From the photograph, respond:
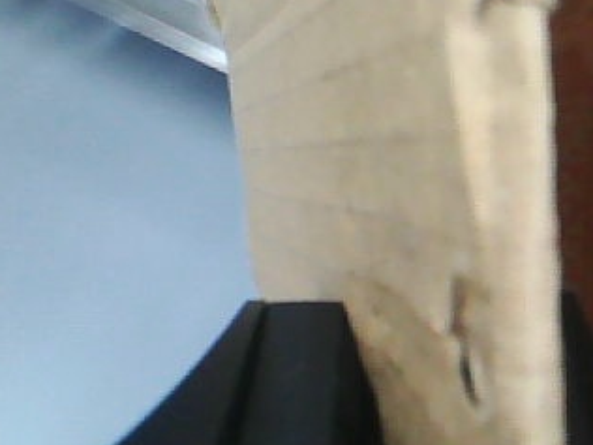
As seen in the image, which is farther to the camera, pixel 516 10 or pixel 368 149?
pixel 368 149

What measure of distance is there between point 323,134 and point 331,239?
0.013 metres

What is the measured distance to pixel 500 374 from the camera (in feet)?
0.231

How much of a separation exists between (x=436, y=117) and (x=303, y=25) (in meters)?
0.048

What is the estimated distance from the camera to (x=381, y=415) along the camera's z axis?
0.093m

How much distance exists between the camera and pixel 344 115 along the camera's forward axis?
107 mm

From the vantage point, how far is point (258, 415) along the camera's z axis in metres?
0.088

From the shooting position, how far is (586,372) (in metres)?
0.088

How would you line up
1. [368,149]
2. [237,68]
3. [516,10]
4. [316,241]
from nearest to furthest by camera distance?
[516,10], [368,149], [316,241], [237,68]

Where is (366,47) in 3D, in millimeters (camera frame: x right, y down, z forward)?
(7, -17, 92)

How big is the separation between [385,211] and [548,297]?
0.99 inches

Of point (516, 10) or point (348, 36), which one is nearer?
point (516, 10)

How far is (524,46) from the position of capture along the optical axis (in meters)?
0.067

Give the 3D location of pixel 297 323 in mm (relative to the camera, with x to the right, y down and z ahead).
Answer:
(0, 11, 101)

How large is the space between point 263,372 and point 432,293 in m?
0.022

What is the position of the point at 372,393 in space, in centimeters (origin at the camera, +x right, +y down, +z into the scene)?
(0.8, 1.7, 9.5)

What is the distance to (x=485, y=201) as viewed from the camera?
7.0 centimetres

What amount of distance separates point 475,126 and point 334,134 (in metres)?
0.043

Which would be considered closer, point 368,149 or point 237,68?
point 368,149

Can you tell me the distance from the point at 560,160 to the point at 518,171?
0.152 m

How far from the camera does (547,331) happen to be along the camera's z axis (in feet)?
0.231

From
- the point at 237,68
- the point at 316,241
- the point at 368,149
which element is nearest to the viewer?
the point at 368,149

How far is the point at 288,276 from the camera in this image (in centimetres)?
15.1
